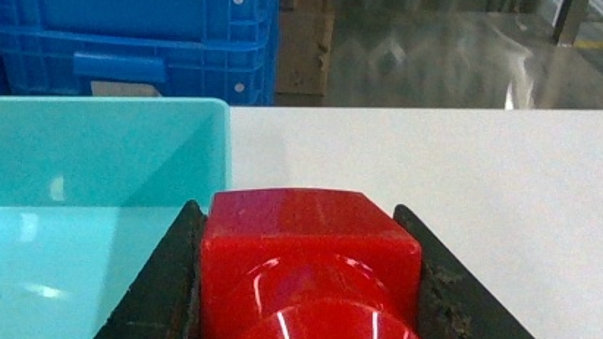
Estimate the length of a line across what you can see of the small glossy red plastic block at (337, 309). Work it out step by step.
True size ≈ 3.0 cm
Opposite edges: (203, 309), (415, 309)
Size in the image = 415 − 203 = 212 px
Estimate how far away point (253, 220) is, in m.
0.089
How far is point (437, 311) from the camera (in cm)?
7.6
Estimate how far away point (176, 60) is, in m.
0.648
